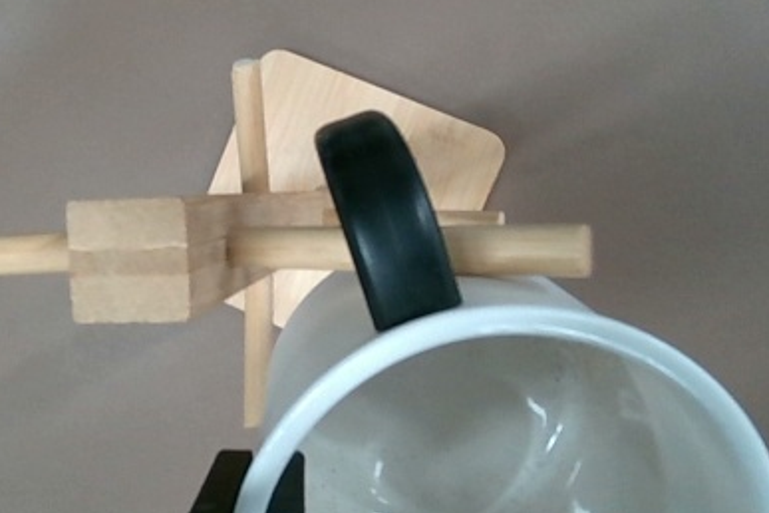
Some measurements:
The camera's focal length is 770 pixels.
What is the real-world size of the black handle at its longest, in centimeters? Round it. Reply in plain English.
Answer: The overall length of the black handle works out to 4 centimeters.
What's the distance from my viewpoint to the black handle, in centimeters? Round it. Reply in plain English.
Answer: From the lens, the black handle is about 13 centimeters away.
